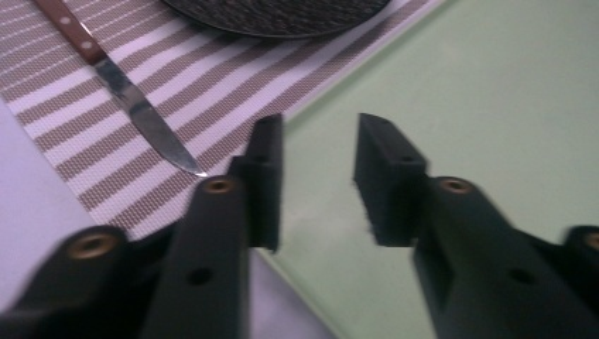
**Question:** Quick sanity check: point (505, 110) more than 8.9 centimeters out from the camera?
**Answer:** Yes

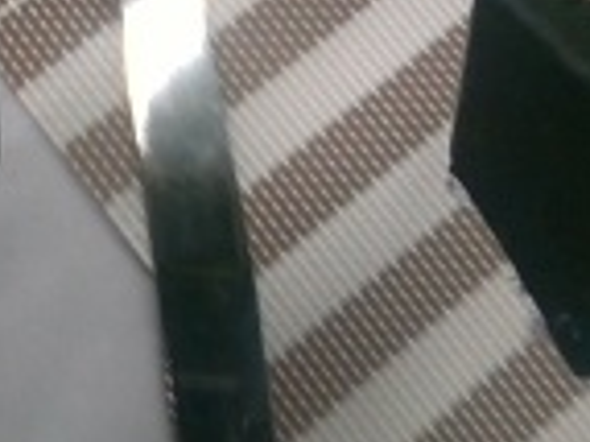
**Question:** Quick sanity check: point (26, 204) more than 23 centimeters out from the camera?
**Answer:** No

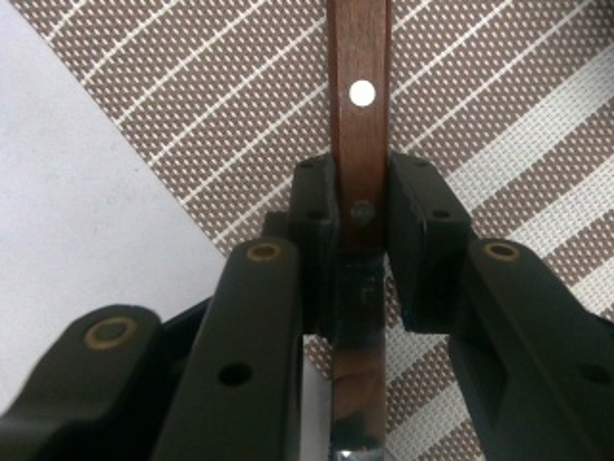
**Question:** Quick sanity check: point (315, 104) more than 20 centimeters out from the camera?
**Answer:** No

